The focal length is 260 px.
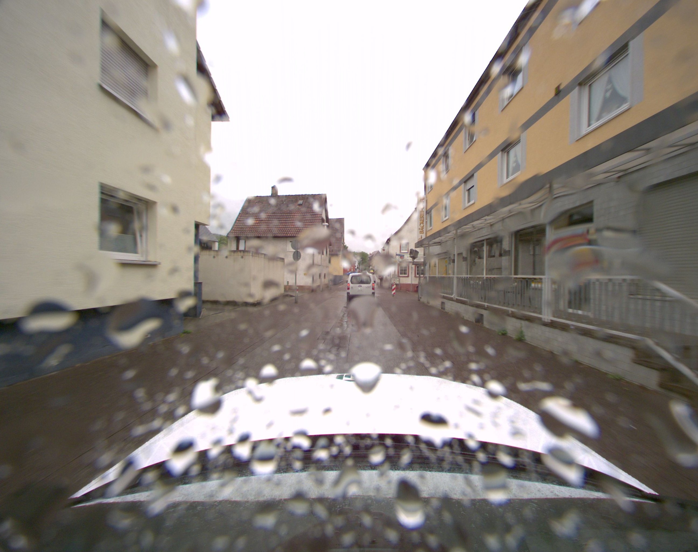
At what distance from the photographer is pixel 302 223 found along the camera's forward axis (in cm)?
2521

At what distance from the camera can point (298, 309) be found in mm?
11886

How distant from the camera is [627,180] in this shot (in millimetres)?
5050

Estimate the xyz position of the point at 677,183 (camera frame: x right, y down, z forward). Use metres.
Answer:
(5.38, -1.48, 4.35)

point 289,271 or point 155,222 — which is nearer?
point 155,222

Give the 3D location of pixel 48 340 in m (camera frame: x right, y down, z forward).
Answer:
(-4.27, 0.91, 3.65)

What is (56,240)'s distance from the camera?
3661mm

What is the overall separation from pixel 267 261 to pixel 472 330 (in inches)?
446

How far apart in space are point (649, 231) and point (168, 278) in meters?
9.59

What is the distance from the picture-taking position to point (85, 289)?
405cm

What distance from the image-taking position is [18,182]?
10.7 ft

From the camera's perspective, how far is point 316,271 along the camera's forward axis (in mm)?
24582

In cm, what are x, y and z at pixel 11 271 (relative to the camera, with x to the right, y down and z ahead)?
(-419, -3, 319)

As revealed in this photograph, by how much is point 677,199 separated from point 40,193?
9593mm

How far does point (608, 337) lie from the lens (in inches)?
152

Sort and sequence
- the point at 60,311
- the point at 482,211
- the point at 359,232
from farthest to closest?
the point at 359,232 → the point at 482,211 → the point at 60,311

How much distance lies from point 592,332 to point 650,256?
6.68 feet

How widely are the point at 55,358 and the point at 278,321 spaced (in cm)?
530

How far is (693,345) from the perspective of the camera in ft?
11.6

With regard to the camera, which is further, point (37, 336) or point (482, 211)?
point (482, 211)

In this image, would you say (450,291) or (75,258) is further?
(450,291)

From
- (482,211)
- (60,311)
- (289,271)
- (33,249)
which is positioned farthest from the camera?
(289,271)

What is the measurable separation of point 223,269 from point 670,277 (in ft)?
46.2
